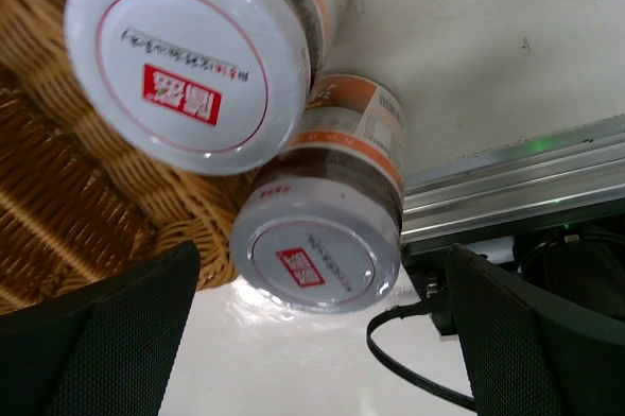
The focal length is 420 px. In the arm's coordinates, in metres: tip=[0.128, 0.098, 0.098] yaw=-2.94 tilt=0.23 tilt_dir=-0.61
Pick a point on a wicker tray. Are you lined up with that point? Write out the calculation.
Wicker tray: at (189, 206)
Spot straight below the gripper: (322, 253)
Gap right in the image ~ -0.067 m
Gap up in the image ~ -0.012 m (as if seen from straight overhead; perspective puts the point's pixel above the landing spot)
Image right, in the arm's axes = (cos(yaw), sin(yaw)) = (cos(-2.94), sin(-2.94)) = (-0.980, -0.200)
Image up, in the arm's axes = (-sin(yaw), cos(yaw)) = (0.200, -0.980)
Move = gap right * image right + gap up * image up = -0.067 * (-0.980, -0.200) + (-0.012) * (0.200, -0.980) = (0.063, 0.025) m
Target = tip + move = (0.128, 0.098) + (0.063, 0.025) = (0.191, 0.123) m
Length of the move = sqrt(0.063**2 + 0.025**2) = 0.068 m
Lined up (within 0.02 m)? 0.068 >= 0.02, so no
